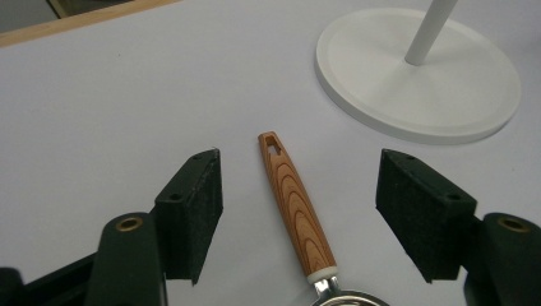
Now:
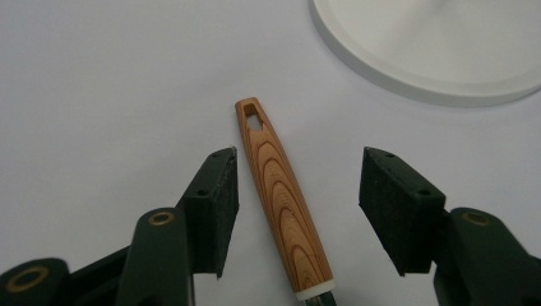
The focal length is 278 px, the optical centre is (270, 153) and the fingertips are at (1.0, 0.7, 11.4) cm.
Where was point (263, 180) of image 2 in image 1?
[281, 191]
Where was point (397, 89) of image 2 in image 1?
[385, 130]
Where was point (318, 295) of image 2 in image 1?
[325, 277]
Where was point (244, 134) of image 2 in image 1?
[265, 159]
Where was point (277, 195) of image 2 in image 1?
[292, 202]
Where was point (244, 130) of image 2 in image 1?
[265, 156]
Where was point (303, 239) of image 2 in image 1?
[313, 233]
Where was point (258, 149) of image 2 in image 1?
[277, 169]
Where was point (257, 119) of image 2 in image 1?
[274, 148]
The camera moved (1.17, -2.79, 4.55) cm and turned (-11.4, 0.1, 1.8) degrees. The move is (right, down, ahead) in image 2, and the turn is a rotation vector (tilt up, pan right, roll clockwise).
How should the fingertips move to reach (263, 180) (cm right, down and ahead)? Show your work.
In image 1: (281, 191)
Lens distortion: small
Corrected for the turn = (281, 191) rotated by (11.4, -0.1, -1.8) degrees = (281, 135)
Shift in y = 135 - 180 = -45 px
Pixels from centre = 135 - 153 = -18 px
Depth = (focal length · move down - pixels from centre · move ahead) / shift = (278 · (-2.79) - (-18) · 4.55) / (-45) = (-775.62 - (-81.9)) / (-45) = -693.72 / (-45) = 15.4 cm
Right of the camera = (x - centre x) · depth / focal length = (263 - 270) · 15.4 / 278 = -0.4 cm
Down from the camera = (y - centre y) · depth / focal length = (180 - 153) · 15.4 / 278 = 1.5 cm
Offset = (right, down, depth) - fingertips = (-0.4, 1.5, 15.4) - (1.0, 0.7, 11.4) = (-1.4, 0.8, 4.0) cm
If I closed now, would that point be between the fingertips? no
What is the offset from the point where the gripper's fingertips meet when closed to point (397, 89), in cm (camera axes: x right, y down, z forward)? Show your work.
In image 1: (385, 130)
Lens distortion: small
Corrected for the turn = (385, 130) rotated by (11.4, -0.1, -1.8) degrees = (387, 69)
Shift in y = 69 - 89 = -20 px
Pixels from centre = 69 - 153 = -84 px
Depth = (focal length · move down - pixels from centre · move ahead) / shift = (278 · (-2.79) - (-84) · 4.55) / (-20) = (-775.62 - (-382.2)) / (-20) = -393.42 / (-20) = 19.7 cm
Right of the camera = (x - centre x) · depth / focal length = (397 - 270) · 19.7 / 278 = 9.0 cm
Down from the camera = (y - centre y) · depth / focal length = (89 - 153) · 19.7 / 278 = -4.5 cm
Offset = (right, down, depth) - fingertips = (9.0, -4.5, 19.7) - (1.0, 0.7, 11.4) = (8.0, -5.2, 8.3) cm
If I closed now, would that point be between the fingertips? no
